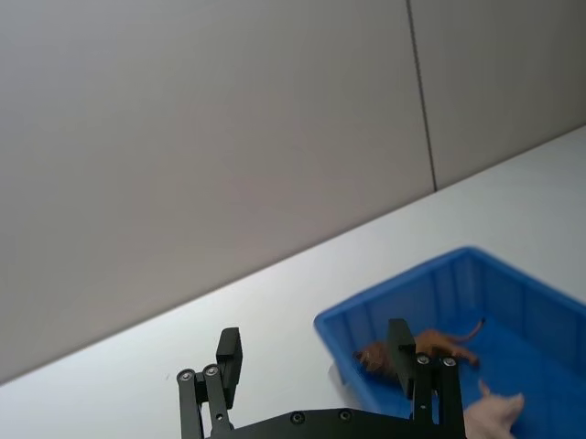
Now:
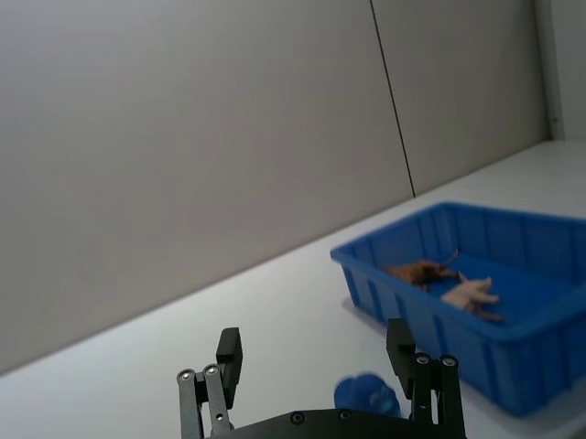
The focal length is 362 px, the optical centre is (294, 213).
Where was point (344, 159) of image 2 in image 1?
[352, 151]
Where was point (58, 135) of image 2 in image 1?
out of view
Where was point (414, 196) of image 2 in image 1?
[435, 190]
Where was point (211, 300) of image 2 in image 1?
[188, 327]
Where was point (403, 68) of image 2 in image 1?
[434, 30]
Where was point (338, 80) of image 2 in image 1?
[348, 51]
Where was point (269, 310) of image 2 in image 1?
[247, 360]
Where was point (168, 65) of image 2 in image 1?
[122, 41]
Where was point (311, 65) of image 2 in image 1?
[313, 31]
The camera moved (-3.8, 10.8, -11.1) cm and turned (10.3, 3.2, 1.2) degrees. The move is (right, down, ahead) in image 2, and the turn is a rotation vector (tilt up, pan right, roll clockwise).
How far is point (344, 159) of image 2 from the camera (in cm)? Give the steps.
In image 1: (352, 151)
Lens distortion: small
Corrected for the turn = (352, 151) rotated by (-10.3, -3.2, -1.2) degrees = (330, 216)
Disparity in y = 216 − 159 = 57 px
Pixels from centre = 216 − 213 = 3 px
Depth = (focal length × move down − pixels from centre × move ahead) / disparity = (362 × 10.8 − 3 × (-11.1)) / 57 = (3909.6 − (-33.3)) / 57 = 3942.9 / 57 = 69.2 cm
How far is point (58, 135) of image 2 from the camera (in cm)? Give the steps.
In image 1: out of view, so can't triangulate
Estimated depth ≈ 50.5 cm
